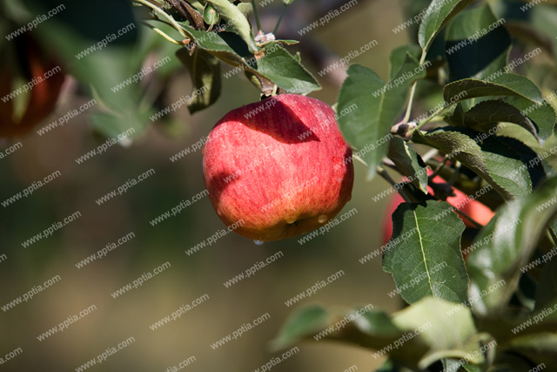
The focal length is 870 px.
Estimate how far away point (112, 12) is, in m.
0.344
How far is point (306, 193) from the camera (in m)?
0.446
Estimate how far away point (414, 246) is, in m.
0.445
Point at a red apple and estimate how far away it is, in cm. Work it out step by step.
Pixel: (278, 167)
Edges: (210, 192), (345, 143)
Apparent span = sqrt((345 - 210)^2 + (192 - 143)^2) = 144 px
Real span: about 7.5 cm
Distance = focal length * real span / apparent span = 870 * 7.5 / 144 = 45.3 cm
